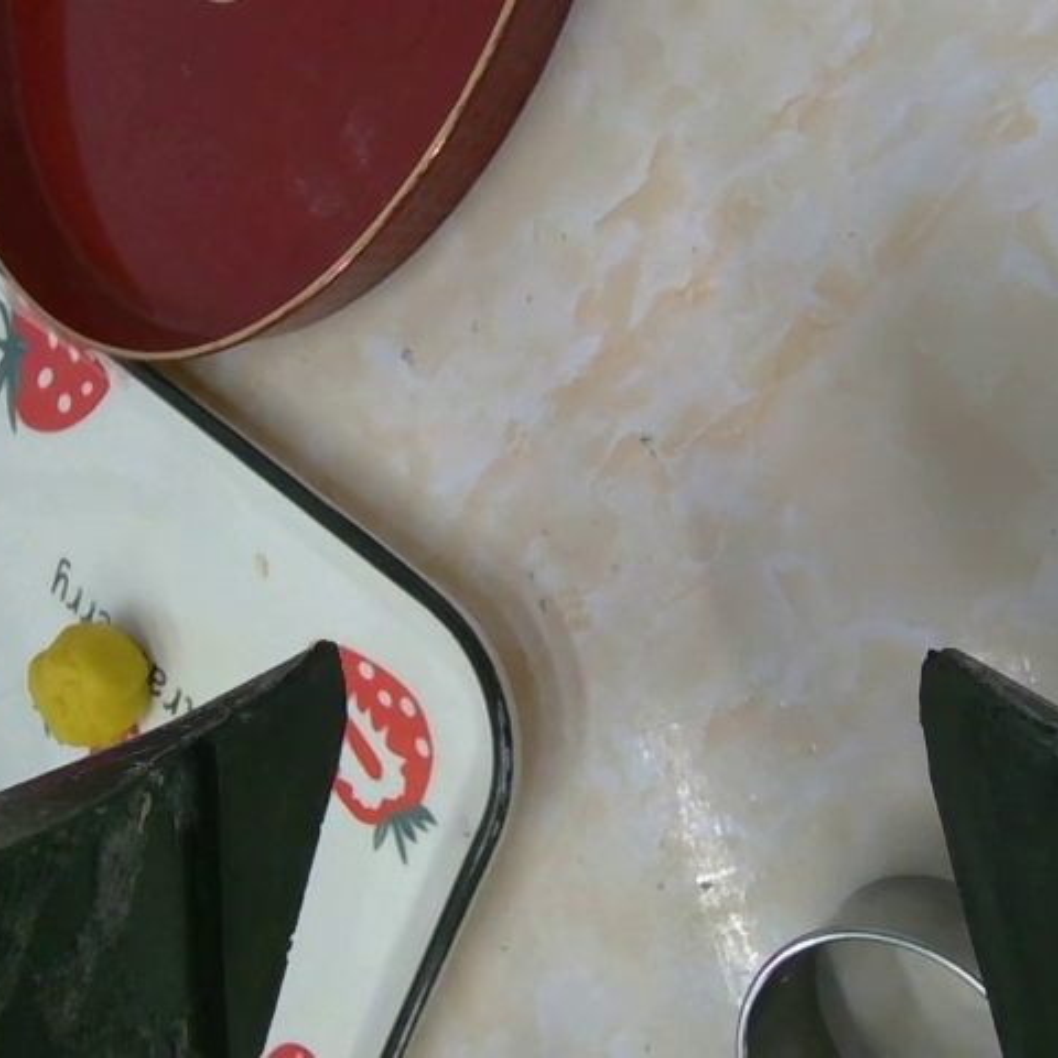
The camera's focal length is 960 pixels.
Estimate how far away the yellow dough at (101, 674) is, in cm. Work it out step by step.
Actual size ≈ 4.0 cm
Opposite edges: (49, 724), (135, 644)
Size in pixels = √((135 - 49)² + (724 - 644)²) = 117 px
Distance from the camera = focal length × actual size / size in pixels = 960 × 4.0 / 117 = 32.8 cm
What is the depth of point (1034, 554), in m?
0.19
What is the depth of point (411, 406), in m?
0.27
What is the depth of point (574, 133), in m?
0.24
